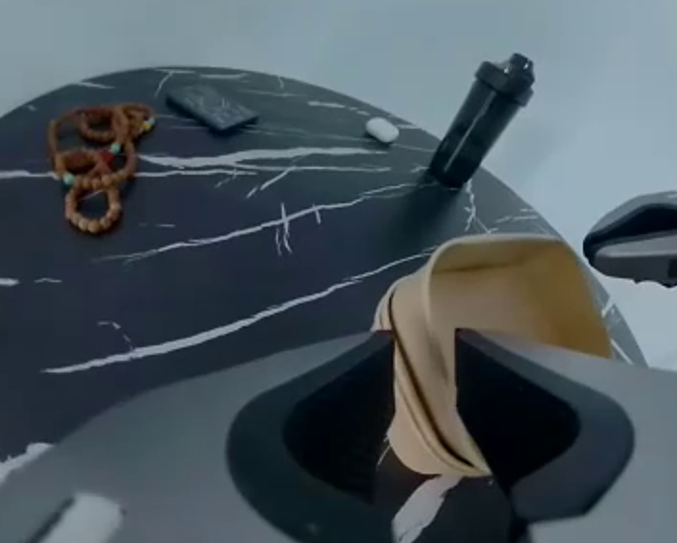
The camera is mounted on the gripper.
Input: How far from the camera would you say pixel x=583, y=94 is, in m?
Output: Close to 0.442 metres.
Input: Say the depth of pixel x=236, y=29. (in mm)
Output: Around 392 millimetres.
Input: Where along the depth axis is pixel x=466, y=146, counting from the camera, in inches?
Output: It's 14.1 inches away.
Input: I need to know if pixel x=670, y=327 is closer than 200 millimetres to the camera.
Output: No
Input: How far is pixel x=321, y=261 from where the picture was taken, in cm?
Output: Roughly 23.9 centimetres.
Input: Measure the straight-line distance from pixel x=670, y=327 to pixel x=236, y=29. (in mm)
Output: Around 1399 millimetres.
